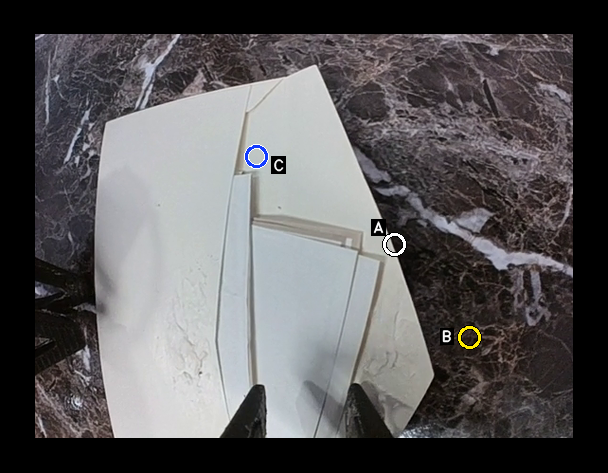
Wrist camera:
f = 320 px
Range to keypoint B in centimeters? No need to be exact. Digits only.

10

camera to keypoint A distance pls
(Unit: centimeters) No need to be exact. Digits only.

11

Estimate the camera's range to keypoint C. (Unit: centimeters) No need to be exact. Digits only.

13

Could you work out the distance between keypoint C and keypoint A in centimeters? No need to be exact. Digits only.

6

